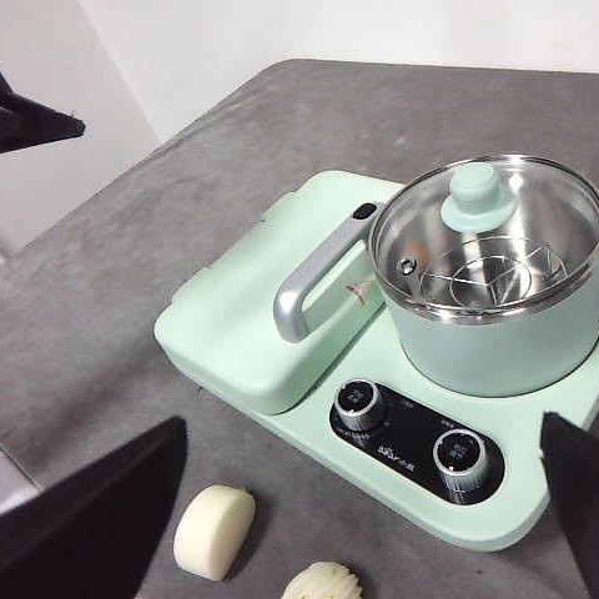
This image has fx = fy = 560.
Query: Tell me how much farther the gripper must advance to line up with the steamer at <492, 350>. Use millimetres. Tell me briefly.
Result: 211 mm along the approach axis.
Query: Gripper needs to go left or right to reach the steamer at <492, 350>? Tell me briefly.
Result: Right!
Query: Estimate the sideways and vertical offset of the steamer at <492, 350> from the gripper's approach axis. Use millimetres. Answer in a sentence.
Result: Shift 80 mm right and 85 mm down.
